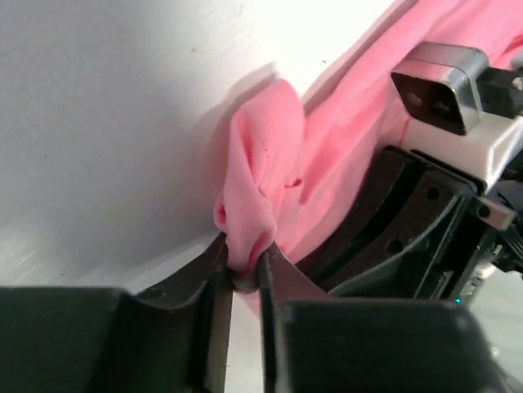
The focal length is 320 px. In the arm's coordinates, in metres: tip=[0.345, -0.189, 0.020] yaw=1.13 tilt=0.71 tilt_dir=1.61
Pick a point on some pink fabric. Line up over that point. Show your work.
Pink fabric: at (297, 168)
Spot straight below the gripper: (234, 224)
Gap right in the picture ≈ 0.031 m
Gap up in the picture ≈ 0.025 m
Picture right, in the arm's axes = (cos(yaw), sin(yaw)) = (cos(1.13), sin(1.13)) = (0.427, 0.904)
Picture up, in the arm's axes = (-sin(yaw), cos(yaw)) = (-0.904, 0.427)
Move = gap right × picture right + gap up × picture up = 0.031 × (0.427, 0.904) + 0.025 × (-0.904, 0.427) = (-0.009, 0.039) m
Goal = tip + move = (0.345, -0.189) + (-0.009, 0.039) = (0.336, -0.150) m
Distance to move = √((-0.009)² + 0.039²) = 0.040 m
Lined up before the move (within 0.02 m)? 0.040 ≥ 0.02, so no
